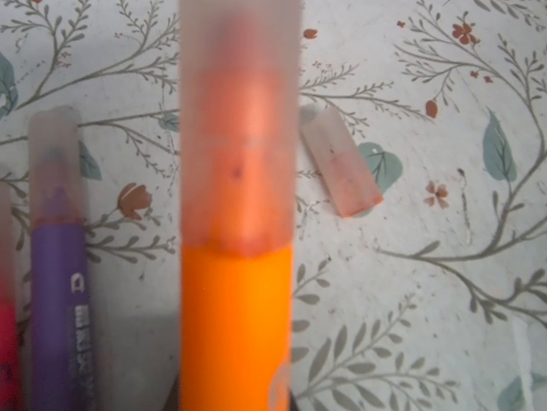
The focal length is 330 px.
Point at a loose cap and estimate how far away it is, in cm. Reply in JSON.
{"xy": [342, 161], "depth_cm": 12.2}
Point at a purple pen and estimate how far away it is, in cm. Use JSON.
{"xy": [58, 283], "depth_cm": 9.2}
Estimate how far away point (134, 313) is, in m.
0.101
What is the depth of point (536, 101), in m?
0.152
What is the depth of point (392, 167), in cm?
13.0
